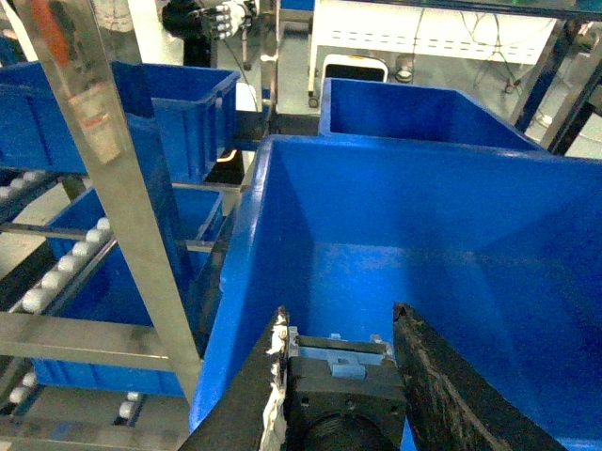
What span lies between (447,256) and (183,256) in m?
0.403

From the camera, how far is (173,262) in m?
0.307

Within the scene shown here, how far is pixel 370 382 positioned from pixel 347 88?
3.293 feet

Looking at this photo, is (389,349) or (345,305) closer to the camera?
(389,349)

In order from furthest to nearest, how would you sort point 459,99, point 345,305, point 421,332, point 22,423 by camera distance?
point 459,99, point 22,423, point 345,305, point 421,332

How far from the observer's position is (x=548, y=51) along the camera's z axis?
865 millimetres

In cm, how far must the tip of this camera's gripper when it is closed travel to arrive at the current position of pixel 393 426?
2.8

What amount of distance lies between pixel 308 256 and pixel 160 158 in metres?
0.324

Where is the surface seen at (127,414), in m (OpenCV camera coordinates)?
(-0.382, 0.379, 0.790)

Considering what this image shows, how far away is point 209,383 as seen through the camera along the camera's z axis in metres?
0.232

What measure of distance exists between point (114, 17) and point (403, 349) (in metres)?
0.213

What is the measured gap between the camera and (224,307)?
0.910ft

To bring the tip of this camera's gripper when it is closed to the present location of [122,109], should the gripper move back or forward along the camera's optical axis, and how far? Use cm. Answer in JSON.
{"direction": "forward", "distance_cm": 11.1}

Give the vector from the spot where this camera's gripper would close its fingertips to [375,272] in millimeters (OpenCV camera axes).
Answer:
(86, 33, 447)

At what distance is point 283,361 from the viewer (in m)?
0.077

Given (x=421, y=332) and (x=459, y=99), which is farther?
(x=459, y=99)

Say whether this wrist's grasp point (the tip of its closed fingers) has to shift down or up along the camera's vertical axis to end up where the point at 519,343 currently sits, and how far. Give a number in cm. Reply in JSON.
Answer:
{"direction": "down", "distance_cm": 11.5}

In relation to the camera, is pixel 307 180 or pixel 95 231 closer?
pixel 307 180

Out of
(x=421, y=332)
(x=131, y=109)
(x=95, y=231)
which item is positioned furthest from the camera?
(x=95, y=231)

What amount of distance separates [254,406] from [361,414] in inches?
1.12

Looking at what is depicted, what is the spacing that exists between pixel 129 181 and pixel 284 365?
210mm

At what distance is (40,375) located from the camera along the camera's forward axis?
785 millimetres

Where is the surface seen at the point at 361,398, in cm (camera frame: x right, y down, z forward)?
(1.1, 3.6, 8.2)

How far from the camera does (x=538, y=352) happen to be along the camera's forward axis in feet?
1.531

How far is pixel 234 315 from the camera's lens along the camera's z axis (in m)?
0.273

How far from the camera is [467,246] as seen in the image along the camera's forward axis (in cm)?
58.0

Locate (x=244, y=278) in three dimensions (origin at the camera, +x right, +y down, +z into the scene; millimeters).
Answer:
(-52, 35, 300)
